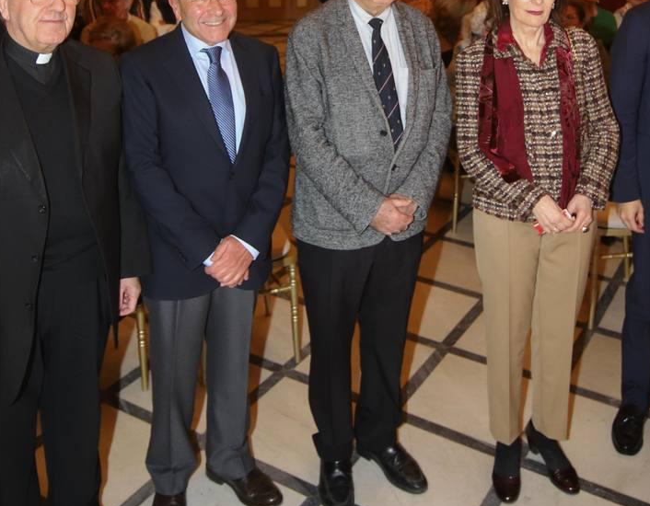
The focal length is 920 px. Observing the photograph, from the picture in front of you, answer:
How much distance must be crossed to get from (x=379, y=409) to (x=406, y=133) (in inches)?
34.0

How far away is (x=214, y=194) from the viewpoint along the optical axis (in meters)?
2.42

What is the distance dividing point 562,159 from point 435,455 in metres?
1.12

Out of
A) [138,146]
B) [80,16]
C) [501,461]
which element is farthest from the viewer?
[80,16]

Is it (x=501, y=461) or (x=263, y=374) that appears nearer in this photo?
(x=501, y=461)

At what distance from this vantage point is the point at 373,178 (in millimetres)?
2464

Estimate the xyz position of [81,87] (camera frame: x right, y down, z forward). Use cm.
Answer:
(-56, -38, 214)

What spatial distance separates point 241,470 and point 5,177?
1.21m

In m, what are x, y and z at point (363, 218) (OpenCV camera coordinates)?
(0.10, -0.09, 2.39)

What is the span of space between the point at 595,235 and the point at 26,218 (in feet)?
5.10

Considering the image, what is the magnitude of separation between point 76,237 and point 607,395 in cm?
213

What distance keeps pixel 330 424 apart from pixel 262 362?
106 centimetres

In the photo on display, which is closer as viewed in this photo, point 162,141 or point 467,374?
point 162,141

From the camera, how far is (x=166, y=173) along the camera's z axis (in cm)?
236

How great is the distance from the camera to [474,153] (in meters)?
2.50

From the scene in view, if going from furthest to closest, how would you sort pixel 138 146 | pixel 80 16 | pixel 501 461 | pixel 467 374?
pixel 80 16
pixel 467 374
pixel 501 461
pixel 138 146

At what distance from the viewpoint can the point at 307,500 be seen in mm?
2816

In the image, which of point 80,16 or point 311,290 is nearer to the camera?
point 311,290

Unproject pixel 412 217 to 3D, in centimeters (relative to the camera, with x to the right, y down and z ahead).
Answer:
(24, -10, 248)

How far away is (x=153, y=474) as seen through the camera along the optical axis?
104 inches

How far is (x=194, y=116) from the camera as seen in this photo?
234 centimetres

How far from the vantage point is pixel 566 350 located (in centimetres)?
265

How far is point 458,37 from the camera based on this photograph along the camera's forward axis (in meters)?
5.20
